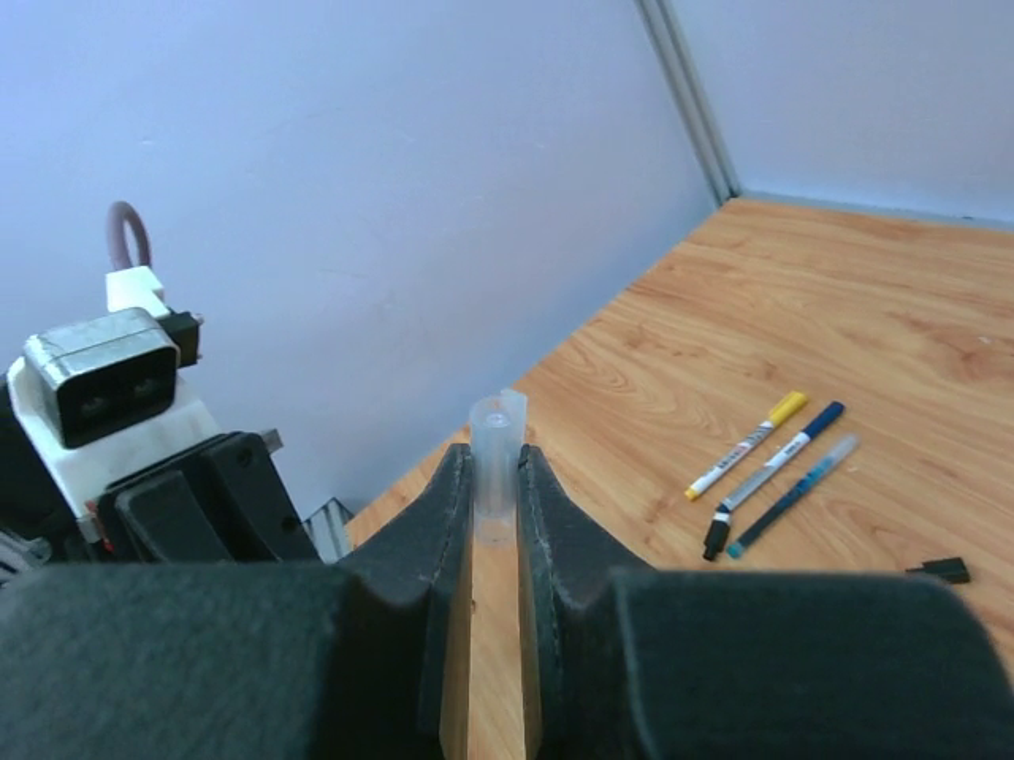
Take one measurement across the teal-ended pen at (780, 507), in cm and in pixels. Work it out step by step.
Actual size ≈ 14.4 cm
Edges: (730, 556), (856, 436)
Apparent size = √((856 - 730)² + (556 - 436)²) = 174 px
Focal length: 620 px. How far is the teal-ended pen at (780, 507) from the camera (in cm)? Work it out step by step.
Distance = focal length · actual size / apparent size = 620 · 14.4 / 174 = 51.3 cm
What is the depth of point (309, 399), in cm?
79.1
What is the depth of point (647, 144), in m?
0.862
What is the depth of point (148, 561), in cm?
21.0
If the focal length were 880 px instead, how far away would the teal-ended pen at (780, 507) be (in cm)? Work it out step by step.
Distance = focal length · actual size / apparent size = 880 · 14.4 / 174 = 72.8 cm
